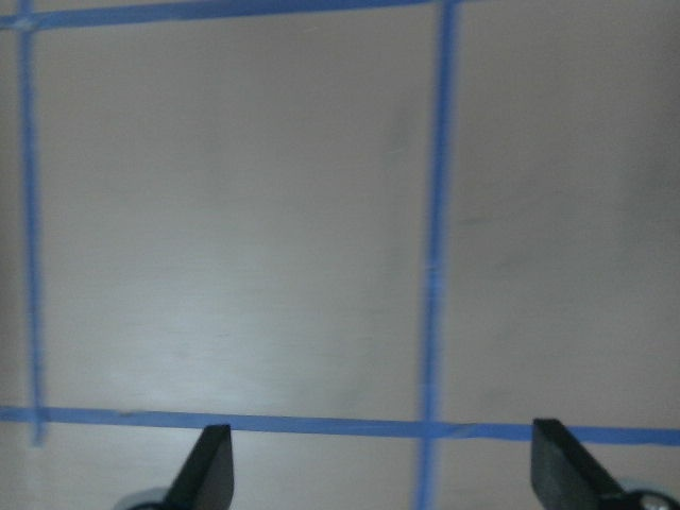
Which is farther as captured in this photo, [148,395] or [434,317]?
[148,395]

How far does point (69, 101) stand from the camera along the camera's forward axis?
28.5 centimetres

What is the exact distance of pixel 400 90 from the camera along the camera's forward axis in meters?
0.263

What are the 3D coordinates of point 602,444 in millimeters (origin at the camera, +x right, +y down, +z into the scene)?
(144, 105, 272)

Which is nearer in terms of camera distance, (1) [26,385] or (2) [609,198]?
(2) [609,198]

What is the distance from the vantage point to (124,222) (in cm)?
29.0

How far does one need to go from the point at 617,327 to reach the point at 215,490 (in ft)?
0.746

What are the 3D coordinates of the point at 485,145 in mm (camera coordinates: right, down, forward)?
(75, -58, 261)

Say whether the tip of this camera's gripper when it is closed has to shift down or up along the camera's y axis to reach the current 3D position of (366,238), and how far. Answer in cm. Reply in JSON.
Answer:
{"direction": "up", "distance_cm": 6.7}

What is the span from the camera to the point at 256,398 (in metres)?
0.293

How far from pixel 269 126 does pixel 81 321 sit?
165 mm

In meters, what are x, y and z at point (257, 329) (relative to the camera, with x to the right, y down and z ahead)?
(-0.049, 0.044, 0.288)

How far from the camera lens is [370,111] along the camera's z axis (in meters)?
0.266

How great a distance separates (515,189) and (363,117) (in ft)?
0.294

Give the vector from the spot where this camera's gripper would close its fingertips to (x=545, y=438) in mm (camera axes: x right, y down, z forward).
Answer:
(44, -8, -25)

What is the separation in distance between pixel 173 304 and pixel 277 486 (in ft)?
0.412

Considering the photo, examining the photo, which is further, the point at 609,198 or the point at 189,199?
the point at 189,199

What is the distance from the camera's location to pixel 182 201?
284 mm

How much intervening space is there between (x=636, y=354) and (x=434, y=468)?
12.8 centimetres

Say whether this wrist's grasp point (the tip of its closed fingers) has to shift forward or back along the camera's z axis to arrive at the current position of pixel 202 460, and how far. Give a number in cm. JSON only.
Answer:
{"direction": "back", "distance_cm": 3.7}

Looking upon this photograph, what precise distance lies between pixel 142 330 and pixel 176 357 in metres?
0.026

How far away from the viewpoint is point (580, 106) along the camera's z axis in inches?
9.97

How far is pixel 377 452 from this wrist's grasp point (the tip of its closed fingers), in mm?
140

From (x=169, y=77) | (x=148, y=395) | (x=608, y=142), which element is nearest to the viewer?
(x=608, y=142)

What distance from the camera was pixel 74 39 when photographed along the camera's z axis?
28.1cm

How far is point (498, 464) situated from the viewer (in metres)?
0.280

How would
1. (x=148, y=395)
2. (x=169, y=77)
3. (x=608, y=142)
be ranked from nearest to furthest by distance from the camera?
1. (x=608, y=142)
2. (x=169, y=77)
3. (x=148, y=395)
